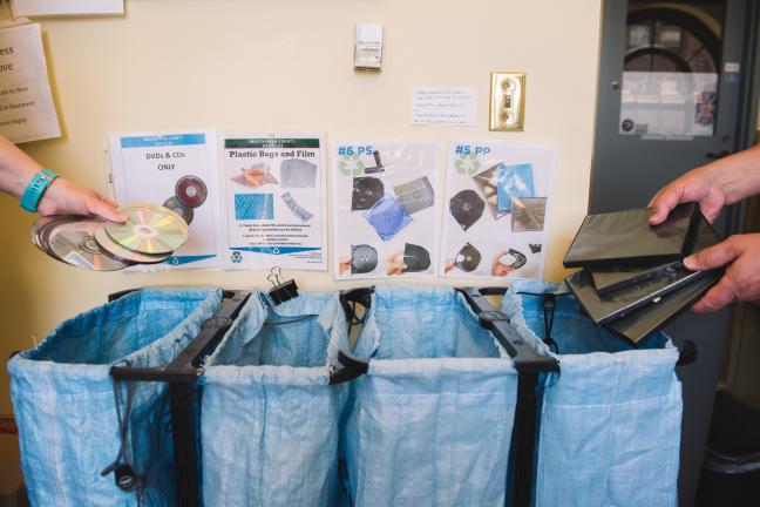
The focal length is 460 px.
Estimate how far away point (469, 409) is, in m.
0.567
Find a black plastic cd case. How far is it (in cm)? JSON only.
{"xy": [640, 288], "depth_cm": 62.6}
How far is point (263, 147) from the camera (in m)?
0.810
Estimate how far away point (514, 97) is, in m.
0.801
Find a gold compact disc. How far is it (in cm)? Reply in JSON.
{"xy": [149, 229], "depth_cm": 66.6}
